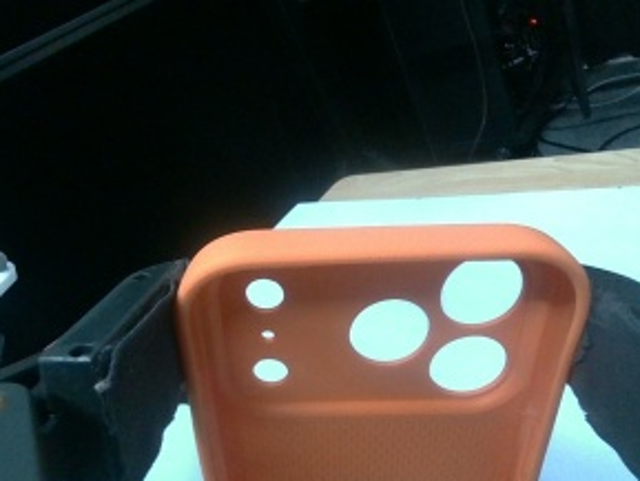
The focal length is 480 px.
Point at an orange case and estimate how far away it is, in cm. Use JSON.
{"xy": [346, 448], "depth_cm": 10.1}
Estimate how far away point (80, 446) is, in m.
0.068
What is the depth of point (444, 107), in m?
1.539
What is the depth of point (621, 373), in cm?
7.9
